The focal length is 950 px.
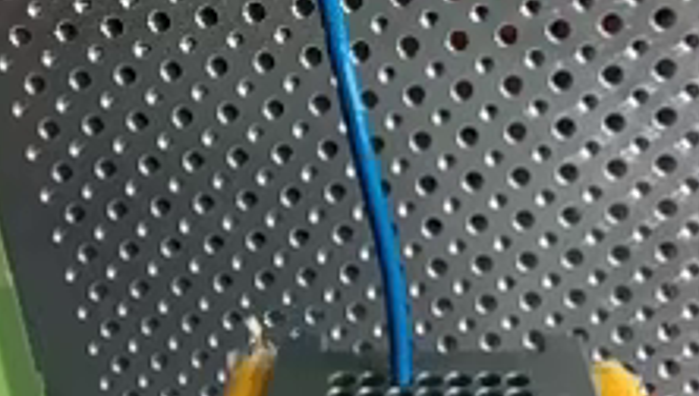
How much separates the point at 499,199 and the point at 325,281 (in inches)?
3.47

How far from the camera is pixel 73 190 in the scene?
0.435 metres

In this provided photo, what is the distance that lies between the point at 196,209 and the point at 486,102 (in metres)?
0.138

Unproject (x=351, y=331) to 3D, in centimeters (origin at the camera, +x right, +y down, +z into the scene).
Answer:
(0.1, 6.3, 44.1)

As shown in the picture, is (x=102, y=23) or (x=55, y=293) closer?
(x=102, y=23)

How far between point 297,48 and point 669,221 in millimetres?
173

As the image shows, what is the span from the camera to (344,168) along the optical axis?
0.411 metres

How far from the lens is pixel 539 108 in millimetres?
391

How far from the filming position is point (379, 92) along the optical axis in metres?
0.396

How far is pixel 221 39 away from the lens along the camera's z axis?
398 millimetres

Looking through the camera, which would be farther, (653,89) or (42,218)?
(42,218)

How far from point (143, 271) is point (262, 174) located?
77 mm

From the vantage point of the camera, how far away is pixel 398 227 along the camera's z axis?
419 millimetres

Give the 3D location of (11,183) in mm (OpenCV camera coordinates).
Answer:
(-151, -6, 439)

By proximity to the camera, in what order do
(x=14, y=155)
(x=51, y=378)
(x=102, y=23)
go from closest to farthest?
(x=102, y=23) → (x=14, y=155) → (x=51, y=378)

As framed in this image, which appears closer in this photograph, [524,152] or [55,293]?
[524,152]

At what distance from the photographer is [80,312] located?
46.1 cm

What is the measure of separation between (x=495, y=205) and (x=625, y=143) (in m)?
0.061

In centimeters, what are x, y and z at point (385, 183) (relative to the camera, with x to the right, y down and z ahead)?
(1.6, -0.6, 41.5)

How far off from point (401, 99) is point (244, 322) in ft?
0.438

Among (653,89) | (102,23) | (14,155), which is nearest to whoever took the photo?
(653,89)

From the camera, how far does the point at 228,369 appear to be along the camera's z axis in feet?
1.510

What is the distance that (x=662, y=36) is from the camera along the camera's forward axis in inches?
14.53
